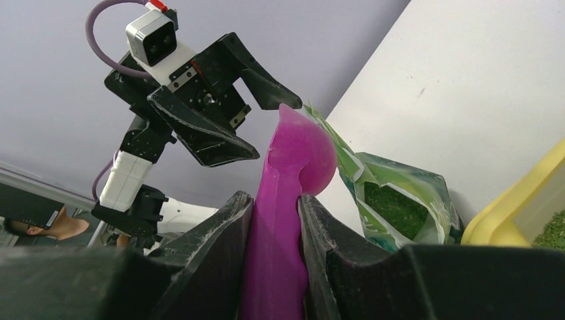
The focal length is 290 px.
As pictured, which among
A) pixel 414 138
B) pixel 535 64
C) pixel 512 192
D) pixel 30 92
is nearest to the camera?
pixel 512 192

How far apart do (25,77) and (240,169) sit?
1.918 feet

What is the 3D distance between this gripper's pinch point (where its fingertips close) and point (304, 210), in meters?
0.042

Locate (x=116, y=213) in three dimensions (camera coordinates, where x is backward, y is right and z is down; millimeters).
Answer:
(-544, -311, 105)

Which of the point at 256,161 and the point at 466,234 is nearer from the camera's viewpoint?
the point at 466,234

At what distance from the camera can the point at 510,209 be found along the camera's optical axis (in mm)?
316

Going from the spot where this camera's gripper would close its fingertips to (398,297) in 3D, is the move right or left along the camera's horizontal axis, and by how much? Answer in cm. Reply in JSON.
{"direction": "right", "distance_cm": 1.6}

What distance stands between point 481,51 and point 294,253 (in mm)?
643

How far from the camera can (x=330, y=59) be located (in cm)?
88.1

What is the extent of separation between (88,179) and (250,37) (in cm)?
60.0

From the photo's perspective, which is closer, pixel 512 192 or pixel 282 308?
pixel 282 308

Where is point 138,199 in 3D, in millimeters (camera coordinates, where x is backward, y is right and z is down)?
(-583, -288, 84)

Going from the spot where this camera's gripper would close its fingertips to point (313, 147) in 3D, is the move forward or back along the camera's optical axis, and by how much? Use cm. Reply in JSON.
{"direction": "forward", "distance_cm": 3.4}

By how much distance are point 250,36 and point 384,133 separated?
1.450 feet

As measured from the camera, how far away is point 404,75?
2.321 ft

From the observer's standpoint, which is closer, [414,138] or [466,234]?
[466,234]

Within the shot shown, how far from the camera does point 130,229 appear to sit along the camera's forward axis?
571mm

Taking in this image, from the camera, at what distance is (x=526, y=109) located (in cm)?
44.7

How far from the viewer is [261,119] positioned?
88.7 centimetres

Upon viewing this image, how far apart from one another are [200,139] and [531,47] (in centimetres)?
57.1

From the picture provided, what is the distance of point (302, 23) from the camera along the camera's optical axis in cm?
81.5

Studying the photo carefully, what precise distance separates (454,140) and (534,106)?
0.396 ft

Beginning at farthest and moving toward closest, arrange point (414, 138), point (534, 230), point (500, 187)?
point (414, 138)
point (500, 187)
point (534, 230)

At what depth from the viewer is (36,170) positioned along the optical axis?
0.751m

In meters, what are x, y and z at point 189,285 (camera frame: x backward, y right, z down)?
(-0.050, -0.016, 0.022)

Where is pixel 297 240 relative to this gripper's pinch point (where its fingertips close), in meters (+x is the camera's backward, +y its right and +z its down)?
(0.029, 0.010, 0.016)

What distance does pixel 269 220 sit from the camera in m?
0.126
